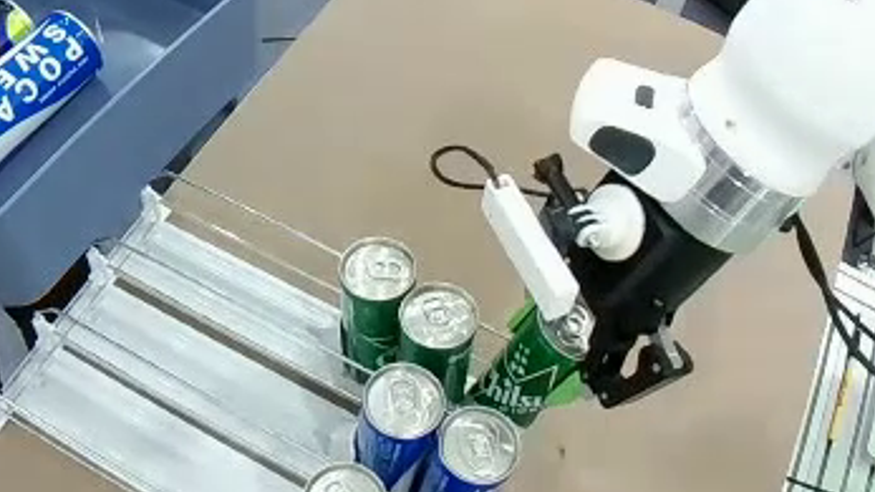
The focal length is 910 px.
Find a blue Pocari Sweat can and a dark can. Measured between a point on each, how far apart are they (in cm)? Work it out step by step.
Blue Pocari Sweat can: pixel (404, 402), depth ≈ 55.8 cm
Dark can: pixel (1, 23), depth ≈ 55.2 cm
Difference across the image ≈ 36.5 cm
Depth difference = 55.8 - 55.2 = 0.6 cm
Total distance = sqrt(difference across the image^2 + depth difference^2) = sqrt(36.5^2 + 0.6^2) = 36.5 cm
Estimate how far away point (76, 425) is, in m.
0.68
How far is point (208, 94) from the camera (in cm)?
56.0
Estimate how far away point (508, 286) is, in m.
0.78
